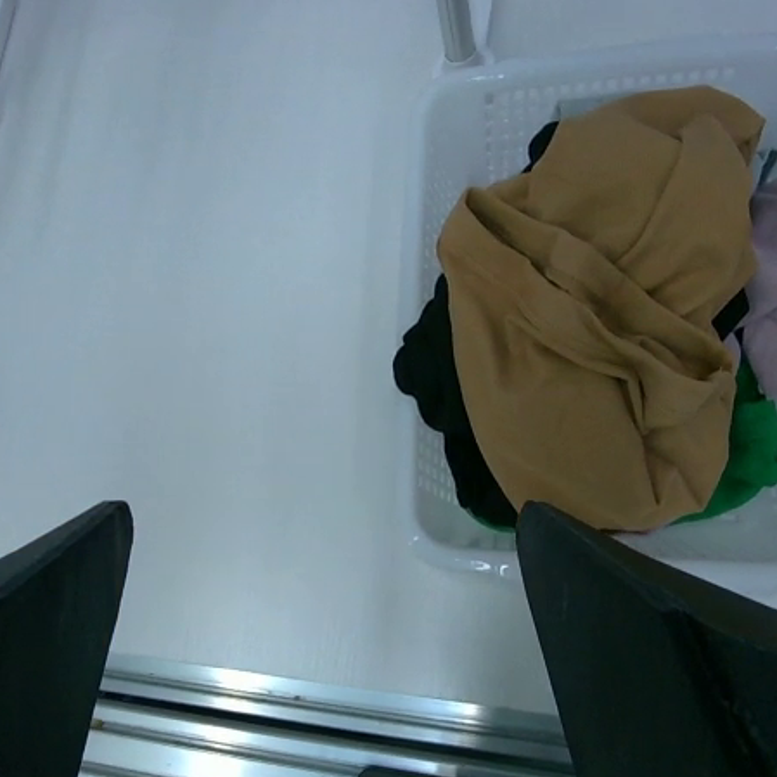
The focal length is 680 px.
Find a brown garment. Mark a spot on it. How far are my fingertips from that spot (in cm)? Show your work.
Where the fingertips would meet: pixel (322, 511), depth ≈ 14.9 cm
Brown garment: pixel (590, 267), depth ≈ 34.8 cm
Forward = object depth - fingertip depth = 34.8 - 14.9 = 19.9 cm
Right of the fingertips ≈ 13.6 cm
Down from the fingertips ≈ -10.0 cm
Straight-line distance = √(forward² + right² + down²) = √(19.9² + 13.6² + (-10.0)²) = 26.1 cm
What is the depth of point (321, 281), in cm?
57.7
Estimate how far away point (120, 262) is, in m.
0.633
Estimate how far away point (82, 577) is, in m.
0.118
